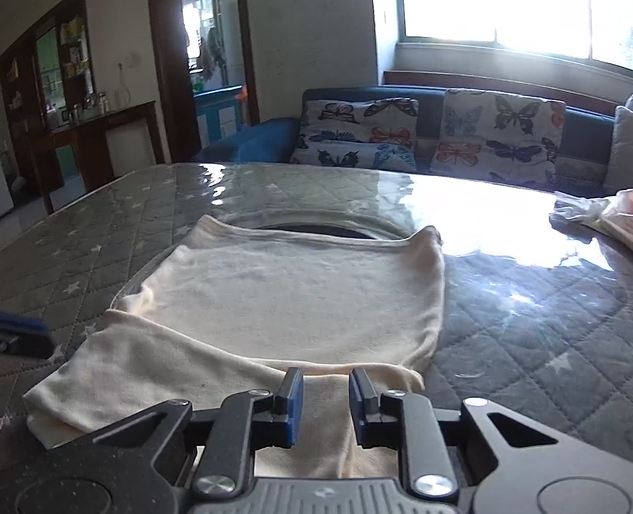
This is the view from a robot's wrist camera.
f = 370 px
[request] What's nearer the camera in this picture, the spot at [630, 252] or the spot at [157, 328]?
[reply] The spot at [157, 328].
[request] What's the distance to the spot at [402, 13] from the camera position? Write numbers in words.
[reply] Two hundred thirty-four centimetres.
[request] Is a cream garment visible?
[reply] Yes.
